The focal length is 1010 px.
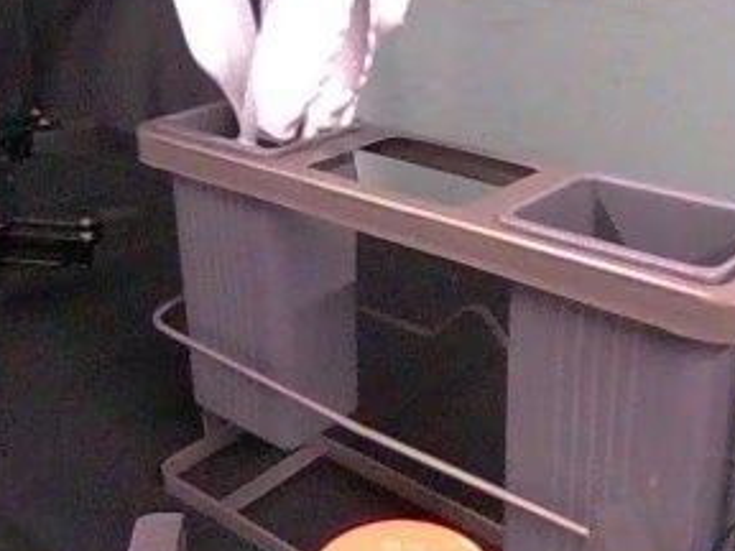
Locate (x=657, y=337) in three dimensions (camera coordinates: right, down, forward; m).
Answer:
(0.073, 0.015, 0.260)

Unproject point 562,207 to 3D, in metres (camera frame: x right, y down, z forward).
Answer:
(0.058, -0.020, 0.300)

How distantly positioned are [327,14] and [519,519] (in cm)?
16.7

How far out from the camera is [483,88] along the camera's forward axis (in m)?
0.980

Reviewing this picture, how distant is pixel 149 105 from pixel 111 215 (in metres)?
0.586

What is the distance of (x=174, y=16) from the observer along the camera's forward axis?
3.274 ft

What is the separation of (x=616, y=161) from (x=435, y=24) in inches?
9.12

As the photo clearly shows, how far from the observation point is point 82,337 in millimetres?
551

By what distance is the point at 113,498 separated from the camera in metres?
0.435

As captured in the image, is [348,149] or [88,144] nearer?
[348,149]

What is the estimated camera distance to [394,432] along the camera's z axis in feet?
1.592

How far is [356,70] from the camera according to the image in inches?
13.23

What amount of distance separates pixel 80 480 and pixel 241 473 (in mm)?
70

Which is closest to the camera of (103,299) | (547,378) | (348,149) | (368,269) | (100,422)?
(547,378)

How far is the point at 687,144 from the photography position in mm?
857

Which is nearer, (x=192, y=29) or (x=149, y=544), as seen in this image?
(x=149, y=544)

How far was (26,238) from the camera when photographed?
0.450m

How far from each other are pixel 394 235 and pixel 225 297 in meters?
0.104

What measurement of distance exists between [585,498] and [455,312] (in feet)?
0.989

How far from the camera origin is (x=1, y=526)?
42.2 centimetres

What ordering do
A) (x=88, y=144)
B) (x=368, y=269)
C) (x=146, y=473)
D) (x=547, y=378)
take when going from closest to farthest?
(x=547, y=378), (x=146, y=473), (x=88, y=144), (x=368, y=269)

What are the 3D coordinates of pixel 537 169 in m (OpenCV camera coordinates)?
(0.054, -0.034, 0.321)

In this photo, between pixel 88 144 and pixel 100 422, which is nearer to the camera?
pixel 100 422
